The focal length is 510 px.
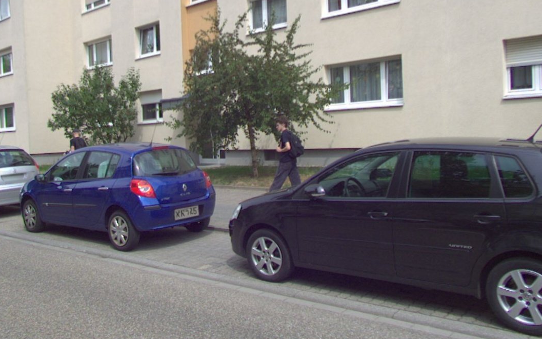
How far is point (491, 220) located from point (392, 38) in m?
11.0

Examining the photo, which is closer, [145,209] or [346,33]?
[145,209]

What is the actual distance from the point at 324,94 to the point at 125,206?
8286 mm

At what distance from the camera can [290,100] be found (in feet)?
44.4

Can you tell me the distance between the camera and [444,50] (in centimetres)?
1369

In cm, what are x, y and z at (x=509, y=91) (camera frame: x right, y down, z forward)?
(567, -186, 1307)

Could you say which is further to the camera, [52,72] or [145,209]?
[52,72]

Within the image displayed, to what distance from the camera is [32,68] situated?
76.1ft

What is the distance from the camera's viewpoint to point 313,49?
16085 millimetres

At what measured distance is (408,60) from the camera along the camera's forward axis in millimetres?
14266

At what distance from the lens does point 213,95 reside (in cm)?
1258

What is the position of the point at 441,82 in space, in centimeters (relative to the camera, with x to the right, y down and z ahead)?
(436, -221, 1378)

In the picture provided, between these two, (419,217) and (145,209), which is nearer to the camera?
(419,217)

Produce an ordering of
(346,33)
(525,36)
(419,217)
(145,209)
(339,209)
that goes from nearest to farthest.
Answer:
(419,217), (339,209), (145,209), (525,36), (346,33)

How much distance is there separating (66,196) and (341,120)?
31.9ft

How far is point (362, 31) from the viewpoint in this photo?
1501 centimetres

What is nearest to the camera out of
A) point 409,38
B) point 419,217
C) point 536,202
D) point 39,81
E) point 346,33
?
point 536,202

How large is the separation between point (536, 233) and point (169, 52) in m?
17.9

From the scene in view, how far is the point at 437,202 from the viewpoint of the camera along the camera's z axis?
449 centimetres

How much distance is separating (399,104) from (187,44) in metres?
9.24

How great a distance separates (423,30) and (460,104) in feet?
7.01

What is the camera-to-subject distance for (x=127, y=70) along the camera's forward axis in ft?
72.1

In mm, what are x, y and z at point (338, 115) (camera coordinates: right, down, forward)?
(1967, -1592, 15656)
